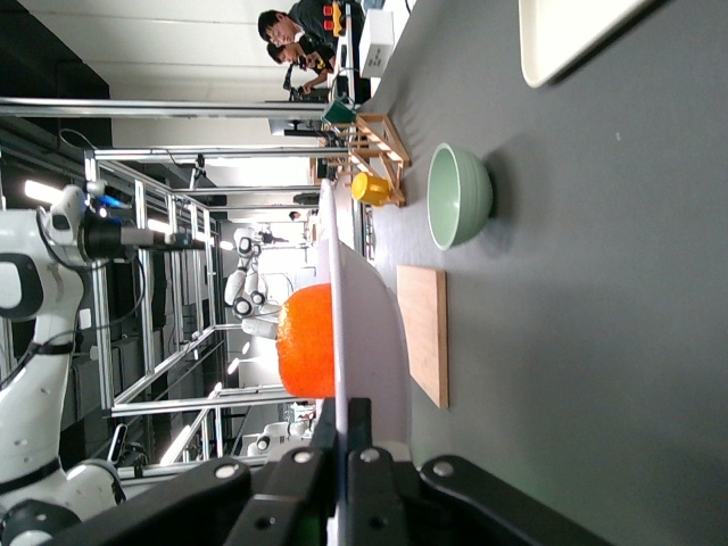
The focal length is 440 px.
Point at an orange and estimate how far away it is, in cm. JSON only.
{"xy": [308, 342], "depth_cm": 20.7}
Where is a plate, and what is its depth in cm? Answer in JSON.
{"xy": [370, 324], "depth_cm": 17.7}
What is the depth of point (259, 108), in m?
1.45
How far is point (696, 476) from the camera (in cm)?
26.8
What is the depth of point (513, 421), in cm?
51.5
